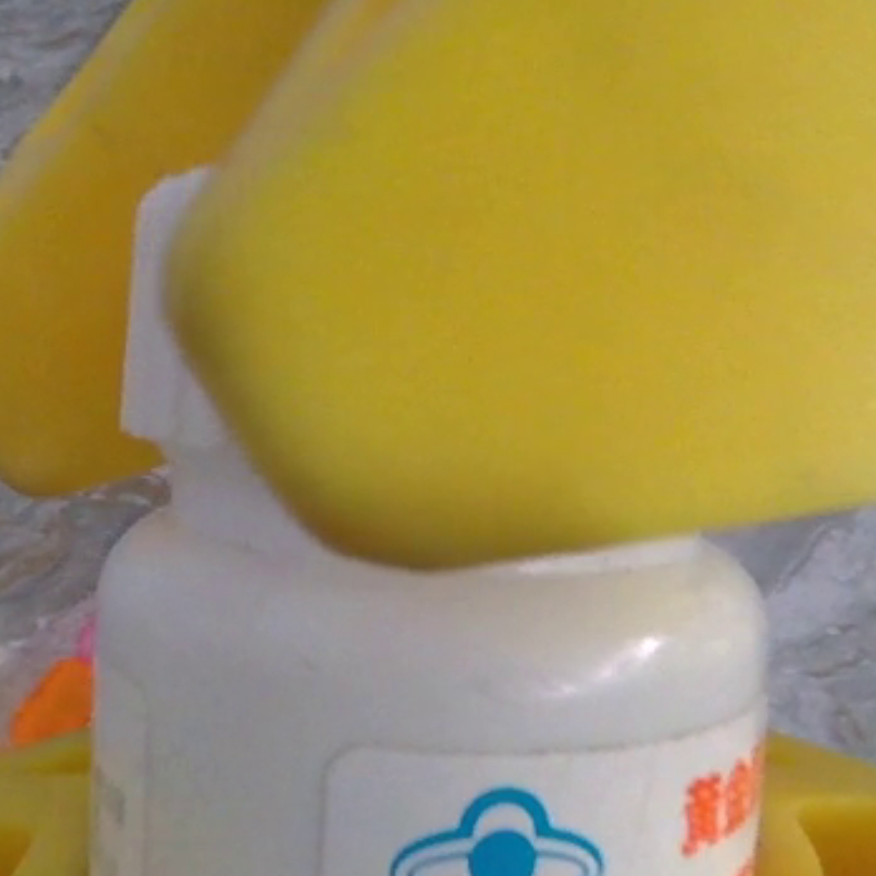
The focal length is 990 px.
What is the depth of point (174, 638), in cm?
5.5
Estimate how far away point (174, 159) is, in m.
0.082
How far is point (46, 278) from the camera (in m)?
0.078
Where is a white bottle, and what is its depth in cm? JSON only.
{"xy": [381, 784], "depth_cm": 5.0}
